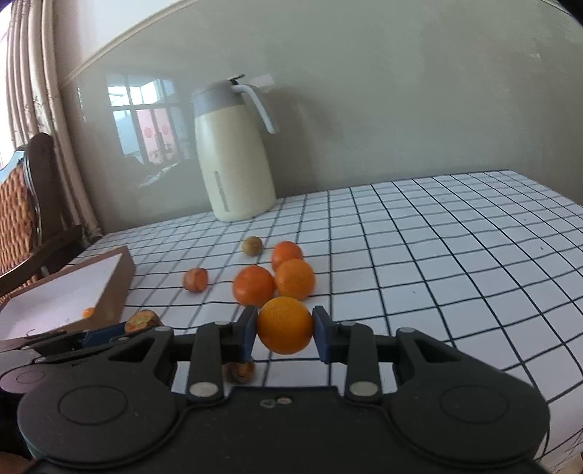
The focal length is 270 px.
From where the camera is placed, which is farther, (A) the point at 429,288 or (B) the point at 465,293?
(A) the point at 429,288

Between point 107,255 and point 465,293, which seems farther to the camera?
point 107,255

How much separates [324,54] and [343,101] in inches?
4.52

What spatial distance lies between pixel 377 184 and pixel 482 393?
1.772 feet

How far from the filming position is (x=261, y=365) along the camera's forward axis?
0.193m

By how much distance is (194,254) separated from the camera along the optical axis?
417mm

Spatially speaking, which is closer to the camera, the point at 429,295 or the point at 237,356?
the point at 237,356

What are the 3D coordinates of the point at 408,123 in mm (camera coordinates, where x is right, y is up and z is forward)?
(263, 270, 500)

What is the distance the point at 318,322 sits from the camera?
11.7 centimetres

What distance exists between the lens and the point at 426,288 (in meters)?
0.226

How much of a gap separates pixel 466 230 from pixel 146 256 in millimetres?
517

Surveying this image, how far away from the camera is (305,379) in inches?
6.85

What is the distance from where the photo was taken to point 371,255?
0.998ft

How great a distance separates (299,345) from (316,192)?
0.477 meters

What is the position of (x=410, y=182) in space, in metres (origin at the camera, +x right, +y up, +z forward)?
(0.256, 0.135, 0.508)

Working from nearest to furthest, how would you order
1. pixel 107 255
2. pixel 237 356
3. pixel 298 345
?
pixel 237 356, pixel 298 345, pixel 107 255

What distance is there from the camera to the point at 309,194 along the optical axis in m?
0.573

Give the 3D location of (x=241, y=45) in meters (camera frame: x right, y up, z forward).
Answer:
(-0.099, 0.450, 0.474)

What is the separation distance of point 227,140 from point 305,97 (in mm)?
204

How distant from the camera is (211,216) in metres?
0.586

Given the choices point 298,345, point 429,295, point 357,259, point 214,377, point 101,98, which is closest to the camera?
point 214,377

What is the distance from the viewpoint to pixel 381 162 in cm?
54.8

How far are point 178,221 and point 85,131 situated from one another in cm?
45.8
